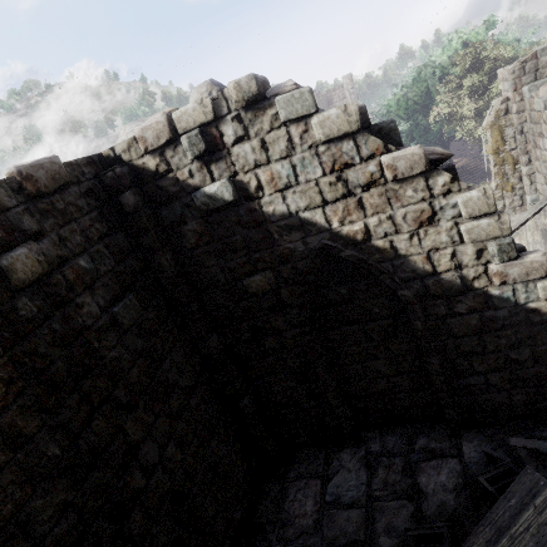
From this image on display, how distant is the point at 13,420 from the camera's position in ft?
13.0

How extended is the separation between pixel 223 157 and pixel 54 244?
2717 millimetres

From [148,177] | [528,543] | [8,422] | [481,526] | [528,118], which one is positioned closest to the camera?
[8,422]

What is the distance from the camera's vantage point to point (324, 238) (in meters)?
6.43

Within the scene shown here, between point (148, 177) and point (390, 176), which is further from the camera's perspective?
point (148, 177)

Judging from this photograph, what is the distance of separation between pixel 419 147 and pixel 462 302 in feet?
8.62

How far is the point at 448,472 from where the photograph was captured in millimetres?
6809

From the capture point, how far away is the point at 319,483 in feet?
24.9

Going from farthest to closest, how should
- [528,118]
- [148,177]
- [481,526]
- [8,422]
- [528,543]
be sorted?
[528,118] > [148,177] > [481,526] > [528,543] > [8,422]

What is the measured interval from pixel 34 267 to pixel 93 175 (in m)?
2.16

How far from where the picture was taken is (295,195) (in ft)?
20.6

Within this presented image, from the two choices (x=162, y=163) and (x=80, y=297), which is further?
(x=162, y=163)

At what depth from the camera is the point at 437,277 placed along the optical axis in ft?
20.8

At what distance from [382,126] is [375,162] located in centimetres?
67

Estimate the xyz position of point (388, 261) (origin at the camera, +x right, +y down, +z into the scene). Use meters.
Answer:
(1.85, -0.21, 6.42)

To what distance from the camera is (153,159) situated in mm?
6454

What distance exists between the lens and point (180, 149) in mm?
6326

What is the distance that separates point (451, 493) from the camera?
6470 mm

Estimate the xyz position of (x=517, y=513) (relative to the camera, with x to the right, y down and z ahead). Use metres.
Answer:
(3.17, 3.10, 5.21)

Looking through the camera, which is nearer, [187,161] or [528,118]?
[187,161]

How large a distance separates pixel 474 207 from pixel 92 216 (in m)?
5.59

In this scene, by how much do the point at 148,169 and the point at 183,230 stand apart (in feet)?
3.66

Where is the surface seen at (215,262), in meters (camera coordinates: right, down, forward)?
(-1.01, -0.21, 6.97)
